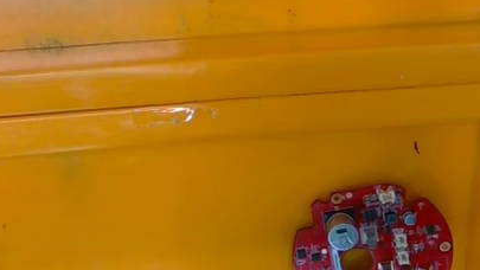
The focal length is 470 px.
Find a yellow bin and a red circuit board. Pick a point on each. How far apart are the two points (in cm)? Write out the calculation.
Yellow bin: pixel (160, 74), depth ≈ 16.9 cm
Red circuit board: pixel (407, 252), depth ≈ 26.0 cm
Offset in the image plane ≈ 14.3 cm
Depth offset = 26.0 - 16.9 = 9.1 cm
Straight-line distance = √(offset in the image plane² + depth offset²) = √(14.3² + 9.1²) = 16.9 cm
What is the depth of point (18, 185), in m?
0.248
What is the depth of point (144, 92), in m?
0.171
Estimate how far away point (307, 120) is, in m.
0.180
